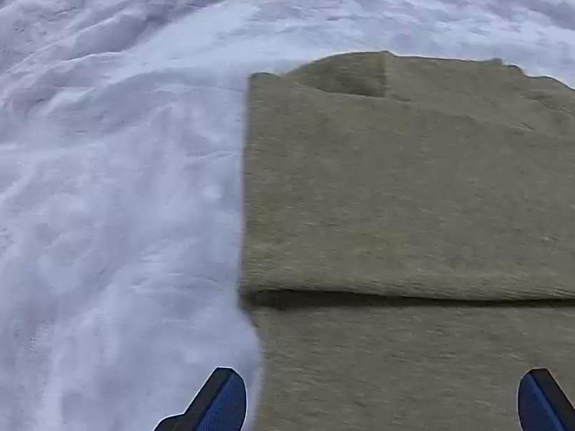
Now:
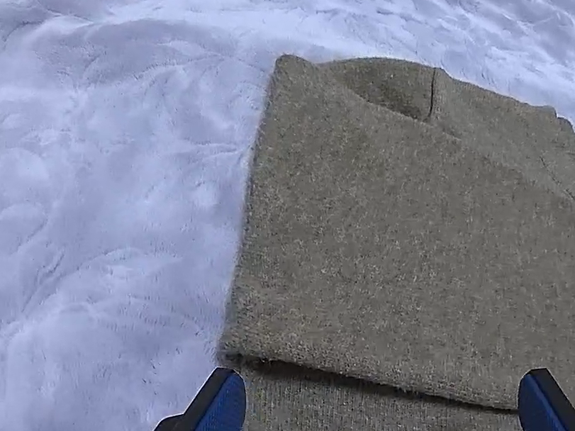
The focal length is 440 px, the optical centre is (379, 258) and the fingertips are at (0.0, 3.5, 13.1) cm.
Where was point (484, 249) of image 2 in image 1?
[444, 182]
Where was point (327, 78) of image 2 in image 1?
[291, 82]
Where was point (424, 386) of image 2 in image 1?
[400, 289]
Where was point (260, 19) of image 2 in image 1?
[231, 51]
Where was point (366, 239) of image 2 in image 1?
[340, 193]
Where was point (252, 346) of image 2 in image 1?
[259, 282]
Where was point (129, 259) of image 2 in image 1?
[162, 248]
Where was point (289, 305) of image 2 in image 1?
[284, 250]
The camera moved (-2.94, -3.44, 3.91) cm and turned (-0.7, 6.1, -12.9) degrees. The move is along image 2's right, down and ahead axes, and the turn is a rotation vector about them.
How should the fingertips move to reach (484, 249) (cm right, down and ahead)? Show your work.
Same point in image 1: (444, 182)
Lens distortion: small
Corrected for the turn = (444, 182) rotated by (0.7, -6.1, 12.9) degrees = (413, 188)
Shift in x = 413 − 484 = -71 px
Pixels from centre = 413 − 379 = 34 px
Depth = (focal length × move right − pixels from centre × move ahead) ÷ shift = (440 × (-2.94) − 34 × 3.91) ÷ (-71) = (-1293.6 − 132.94) ÷ (-71) = -1426.54 ÷ (-71) = 20.1 cm
Right of the camera = (x − centre x) × depth ÷ focal length = (484 − 379) × 20.1 ÷ 440 = 4.8 cm
Down from the camera = (y − centre y) × depth ÷ focal length = (249 − 258) × 20.1 ÷ 440 = -0.4 cm
Offset = (right, down, depth) − fingertips = (4.8, -0.4, 20.1) − (0.0, 3.5, 13.1) = (4.8, -3.9, 7.0) cm
Between the fingers? no
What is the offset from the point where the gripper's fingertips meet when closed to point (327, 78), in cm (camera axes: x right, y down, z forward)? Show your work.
Same point in image 1: (291, 82)
Lens distortion: large, but it mostly cancels out here
Corrected for the turn = (291, 82) rotated by (0.7, -6.1, 12.9) degrees = (285, 51)
Shift in x = 285 − 327 = -42 px
Pixels from centre = 285 − 379 = -94 px
Depth = (focal length × move right − pixels from centre × move ahead) ÷ shift = (440 × (-2.94) − (-94) × 3.91) ÷ (-42) = (-1293.6 − (-367.54)) ÷ (-42) = -926.06 ÷ (-42) = 22.0 cm
Right of the camera ≈ -2.8 cm
Down from the camera ≈ -9.7 cm
Offset = (right, down, depth) − fingertips = (-2.8, -9.7, 22.0) − (0.0, 3.5, 13.1) = (-2.8, -13.2, 8.9) cm
Between the fingers? no
